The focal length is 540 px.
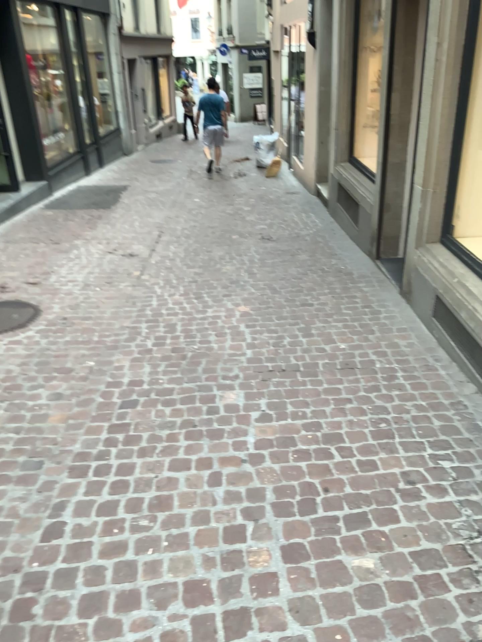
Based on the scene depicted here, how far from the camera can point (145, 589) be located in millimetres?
1806

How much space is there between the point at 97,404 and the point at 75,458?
1.57 feet

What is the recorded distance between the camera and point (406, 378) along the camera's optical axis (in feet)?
9.71

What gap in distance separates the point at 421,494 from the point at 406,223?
9.13 feet

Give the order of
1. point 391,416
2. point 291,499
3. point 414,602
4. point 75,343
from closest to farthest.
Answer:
point 414,602, point 291,499, point 391,416, point 75,343

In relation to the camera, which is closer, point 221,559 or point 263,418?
point 221,559

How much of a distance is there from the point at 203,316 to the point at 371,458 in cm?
193

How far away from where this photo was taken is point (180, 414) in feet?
9.10

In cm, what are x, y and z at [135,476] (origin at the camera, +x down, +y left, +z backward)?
(70, 45, -233)

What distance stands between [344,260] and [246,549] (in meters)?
3.45

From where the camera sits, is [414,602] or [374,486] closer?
[414,602]

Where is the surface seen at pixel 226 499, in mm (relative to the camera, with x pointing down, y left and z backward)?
(746, 56, -2174)

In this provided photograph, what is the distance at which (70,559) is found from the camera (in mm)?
1942

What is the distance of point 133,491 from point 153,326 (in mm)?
1747

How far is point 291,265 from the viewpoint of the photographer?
493 cm

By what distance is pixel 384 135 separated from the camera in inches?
178

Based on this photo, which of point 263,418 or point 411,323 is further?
point 411,323

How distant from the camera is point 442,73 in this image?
10.6 feet

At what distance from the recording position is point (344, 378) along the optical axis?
302 cm

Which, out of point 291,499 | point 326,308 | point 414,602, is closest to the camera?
point 414,602

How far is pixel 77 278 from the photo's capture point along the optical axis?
489cm

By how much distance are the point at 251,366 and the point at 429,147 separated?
5.94ft

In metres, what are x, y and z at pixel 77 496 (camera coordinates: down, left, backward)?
(0.76, 0.67, -2.24)
